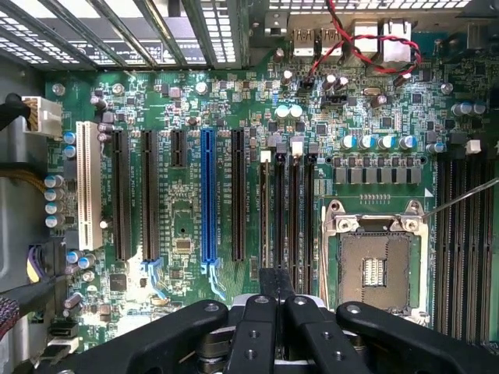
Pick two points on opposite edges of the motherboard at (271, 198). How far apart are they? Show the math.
Actual size ≈ 30.7 cm
Edges: (48, 203), (493, 194)
Apparent size = √((493 − 48)² + (203 − 194)²) = 445 px
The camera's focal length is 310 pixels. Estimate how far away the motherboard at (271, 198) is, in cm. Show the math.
Distance from the camera = focal length × actual size ÷ apparent size = 310 × 30.7 ÷ 445 = 21.4 cm
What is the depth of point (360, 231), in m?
0.214
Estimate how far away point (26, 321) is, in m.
0.204
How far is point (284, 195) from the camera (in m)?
0.212
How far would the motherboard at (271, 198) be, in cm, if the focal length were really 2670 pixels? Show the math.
Distance from the camera = focal length × actual size ÷ apparent size = 2670 × 30.7 ÷ 445 = 184.2 cm
